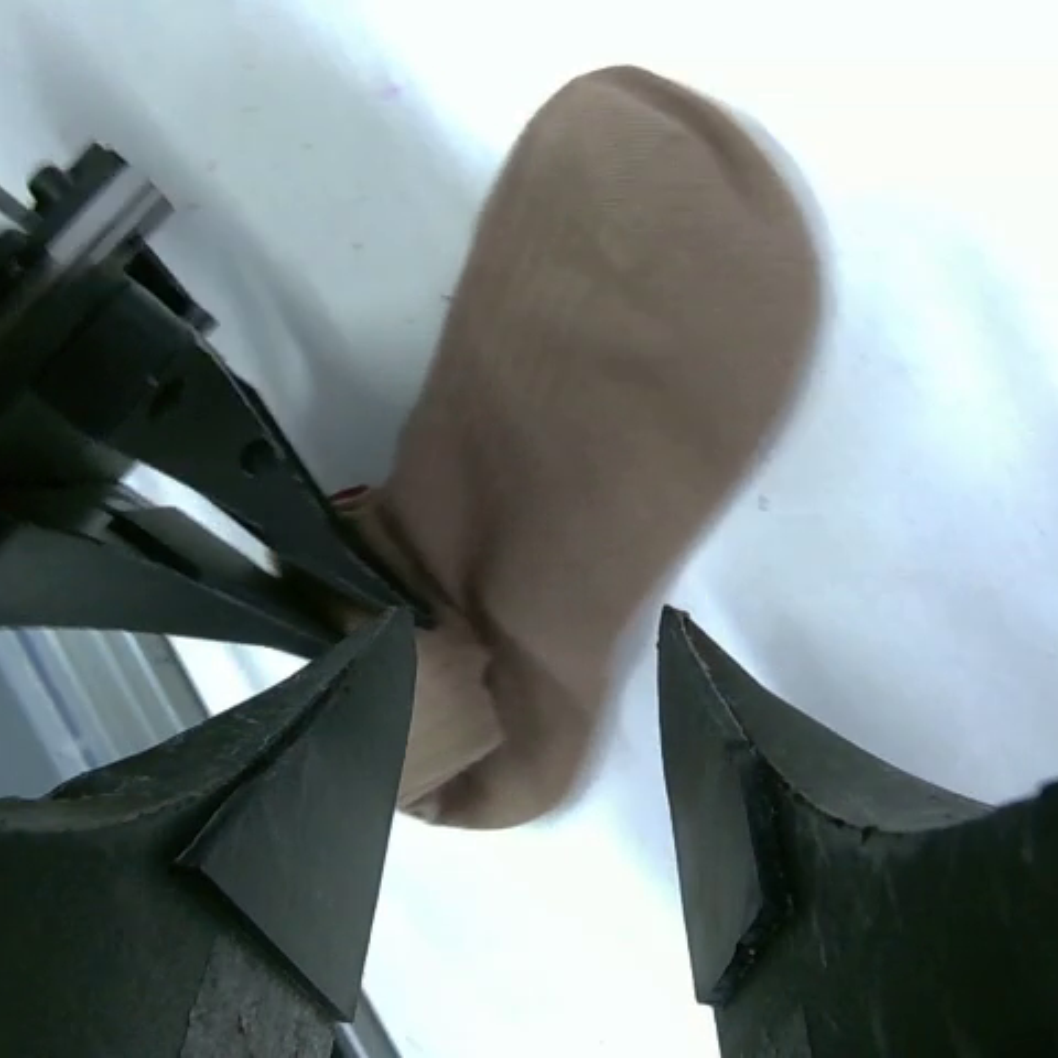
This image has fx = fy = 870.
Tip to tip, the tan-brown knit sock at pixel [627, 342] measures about 16.9 centimetres.
